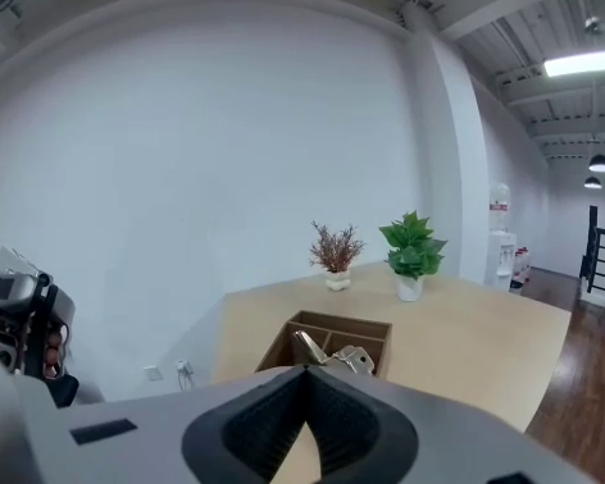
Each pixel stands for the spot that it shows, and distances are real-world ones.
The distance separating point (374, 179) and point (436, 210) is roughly 55.9 cm.
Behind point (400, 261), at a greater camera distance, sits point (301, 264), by 47.8 cm.
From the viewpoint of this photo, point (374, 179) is 110.8 cm away.
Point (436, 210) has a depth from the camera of 122.9 cm.
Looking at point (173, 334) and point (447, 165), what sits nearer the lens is point (173, 334).
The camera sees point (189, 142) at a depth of 80.1 cm.
